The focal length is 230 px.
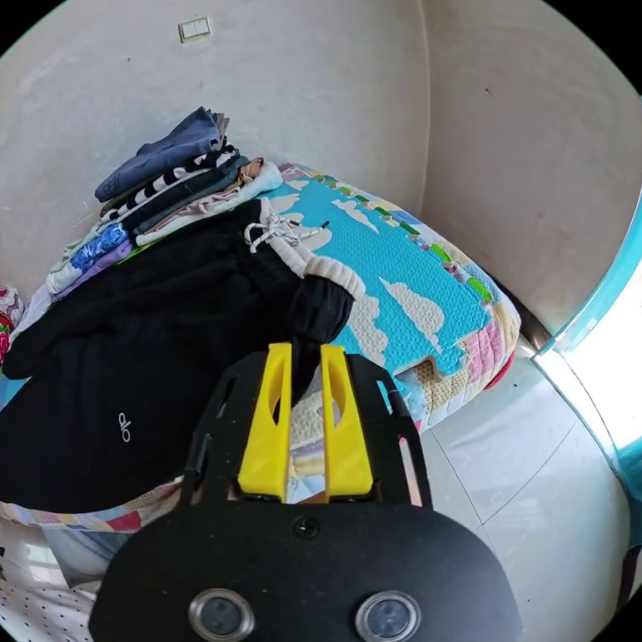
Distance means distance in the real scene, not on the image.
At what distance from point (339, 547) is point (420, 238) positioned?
0.51 meters

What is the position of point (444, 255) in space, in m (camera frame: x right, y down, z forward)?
(0.234, -0.129, 0.408)

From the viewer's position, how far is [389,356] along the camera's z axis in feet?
0.92

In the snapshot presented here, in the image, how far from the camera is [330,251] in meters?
0.44

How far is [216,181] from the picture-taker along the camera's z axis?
26.21 inches

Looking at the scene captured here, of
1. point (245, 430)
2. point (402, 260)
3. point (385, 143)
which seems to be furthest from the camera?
point (385, 143)

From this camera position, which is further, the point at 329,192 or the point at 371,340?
the point at 329,192

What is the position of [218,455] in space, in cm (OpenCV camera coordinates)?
(-3.1, 4.0, 5.9)

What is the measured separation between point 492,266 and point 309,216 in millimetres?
1434

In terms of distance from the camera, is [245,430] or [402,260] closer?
[245,430]

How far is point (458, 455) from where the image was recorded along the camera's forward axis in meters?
0.83

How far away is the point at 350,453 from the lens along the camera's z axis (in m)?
0.06

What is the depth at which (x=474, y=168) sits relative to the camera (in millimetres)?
1138

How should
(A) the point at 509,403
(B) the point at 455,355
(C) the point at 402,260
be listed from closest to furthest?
(B) the point at 455,355 < (C) the point at 402,260 < (A) the point at 509,403

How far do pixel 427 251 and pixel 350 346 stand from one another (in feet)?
0.88

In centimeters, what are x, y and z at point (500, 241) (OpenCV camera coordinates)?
(114.0, -53.0, 121.0)

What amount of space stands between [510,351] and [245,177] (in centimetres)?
87.6

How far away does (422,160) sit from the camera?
1443 millimetres

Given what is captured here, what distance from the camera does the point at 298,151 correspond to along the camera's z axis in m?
1.12

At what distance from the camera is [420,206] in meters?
1.74

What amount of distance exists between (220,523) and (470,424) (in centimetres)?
124.3

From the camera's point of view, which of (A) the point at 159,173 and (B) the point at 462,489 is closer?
(A) the point at 159,173

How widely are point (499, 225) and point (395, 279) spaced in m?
1.39
